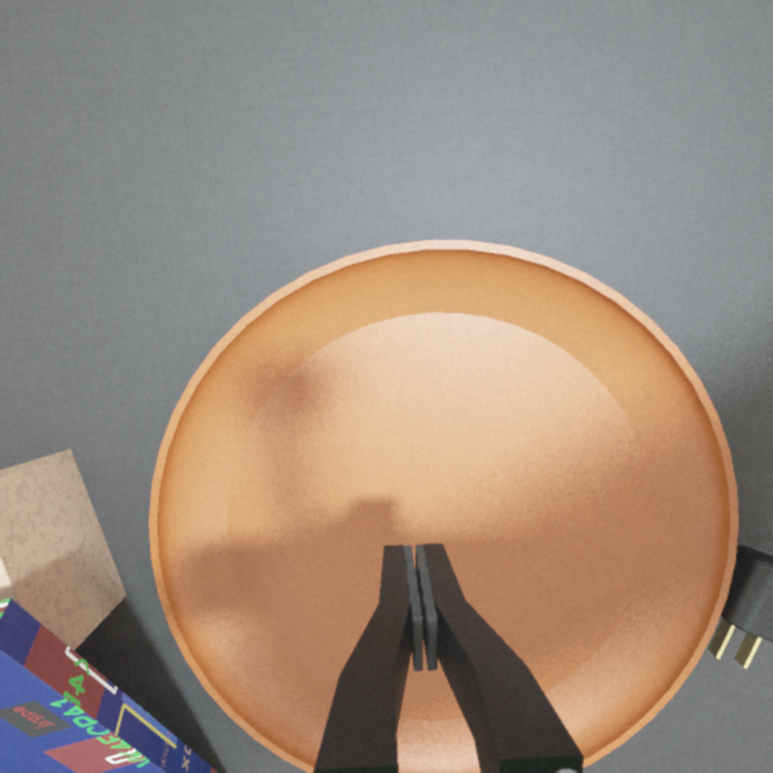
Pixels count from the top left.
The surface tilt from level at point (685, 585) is 27 degrees.
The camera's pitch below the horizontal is 82 degrees.
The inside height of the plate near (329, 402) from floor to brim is 15 mm.
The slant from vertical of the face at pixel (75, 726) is 62 degrees.
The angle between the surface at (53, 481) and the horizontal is 90 degrees.
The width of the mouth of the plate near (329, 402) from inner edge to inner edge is 232 mm.
